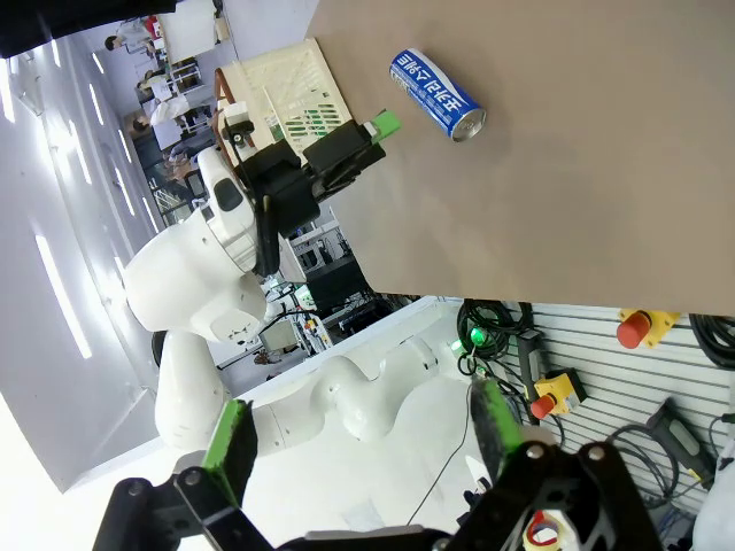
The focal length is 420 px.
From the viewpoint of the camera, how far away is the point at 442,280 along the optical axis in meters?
0.727

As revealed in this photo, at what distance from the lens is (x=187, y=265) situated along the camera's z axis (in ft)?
1.267

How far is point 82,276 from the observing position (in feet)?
11.281

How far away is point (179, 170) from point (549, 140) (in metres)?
6.179

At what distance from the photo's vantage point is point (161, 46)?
4741mm

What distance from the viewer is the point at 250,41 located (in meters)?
3.946

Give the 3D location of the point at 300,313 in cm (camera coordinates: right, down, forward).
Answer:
(-58.8, 23.2, 337.3)

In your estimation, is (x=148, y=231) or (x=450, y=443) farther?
(x=148, y=231)

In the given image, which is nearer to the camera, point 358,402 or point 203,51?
point 358,402

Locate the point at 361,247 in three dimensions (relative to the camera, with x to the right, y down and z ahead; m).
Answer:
(-0.027, -0.095, 1.031)

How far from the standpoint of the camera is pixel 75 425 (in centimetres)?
213.9

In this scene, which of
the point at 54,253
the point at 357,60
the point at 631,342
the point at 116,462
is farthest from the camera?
the point at 54,253

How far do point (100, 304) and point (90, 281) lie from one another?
10.51 inches

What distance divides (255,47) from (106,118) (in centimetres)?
321.5

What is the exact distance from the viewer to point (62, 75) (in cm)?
417.2

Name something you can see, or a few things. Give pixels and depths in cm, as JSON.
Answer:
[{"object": "can", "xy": [436, 94], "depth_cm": 42.3}]

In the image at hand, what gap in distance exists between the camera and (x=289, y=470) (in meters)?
1.652

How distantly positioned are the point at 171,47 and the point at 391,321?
4.908 meters
